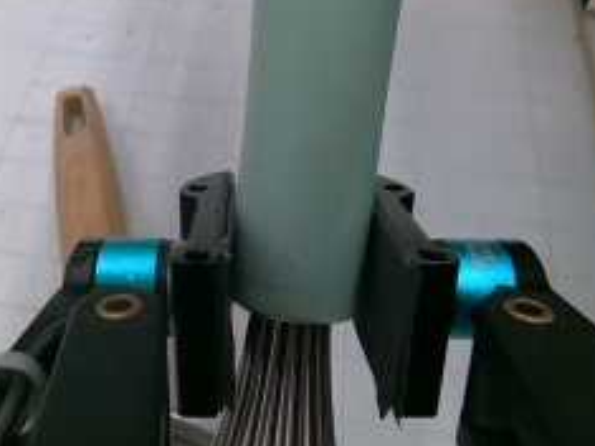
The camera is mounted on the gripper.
Let me know the depth of pixel (x=231, y=77). [inches] Digits only.

9.3

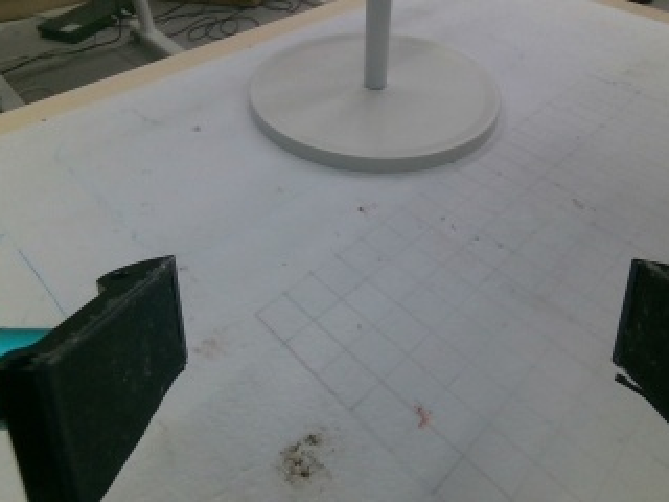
Let me know the depth of pixel (x=494, y=231). [inches] Digits only.

11.0

